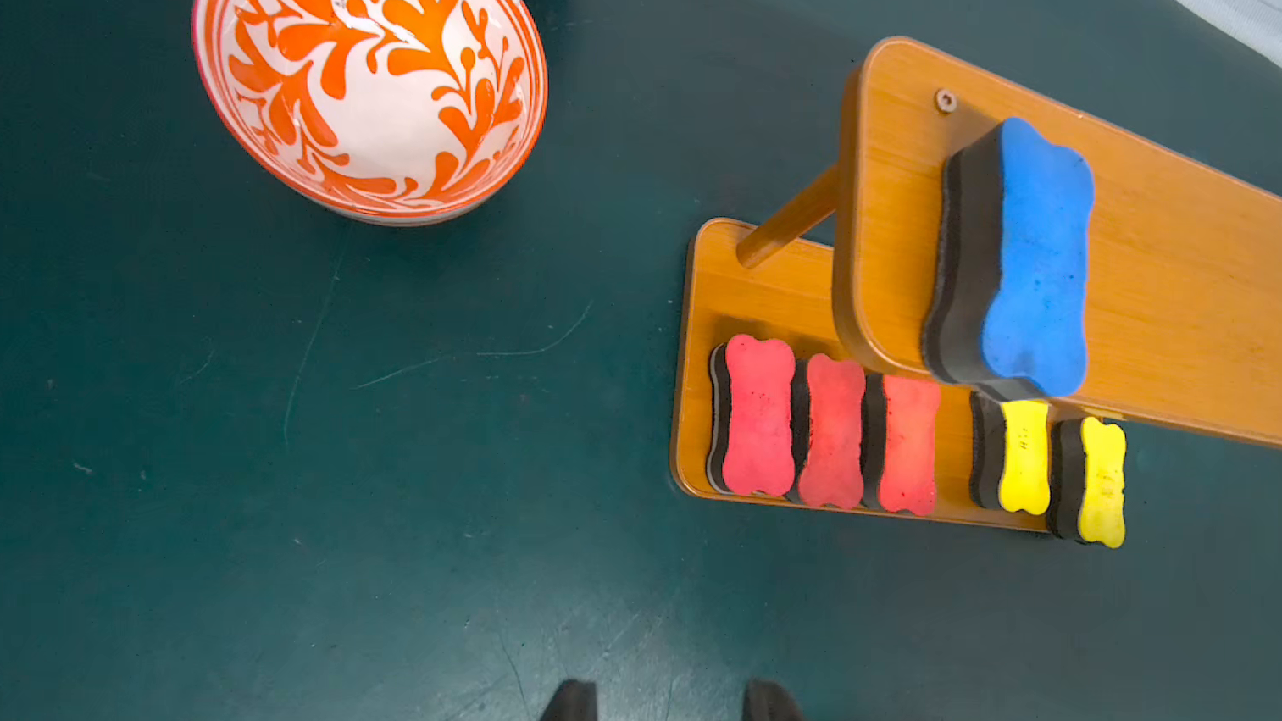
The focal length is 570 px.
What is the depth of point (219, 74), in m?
0.185
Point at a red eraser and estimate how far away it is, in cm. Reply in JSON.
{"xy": [751, 366], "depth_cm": 27.2}
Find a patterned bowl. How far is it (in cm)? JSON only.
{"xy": [368, 38], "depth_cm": 23.5}
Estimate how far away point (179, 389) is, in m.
0.218
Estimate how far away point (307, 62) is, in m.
0.222
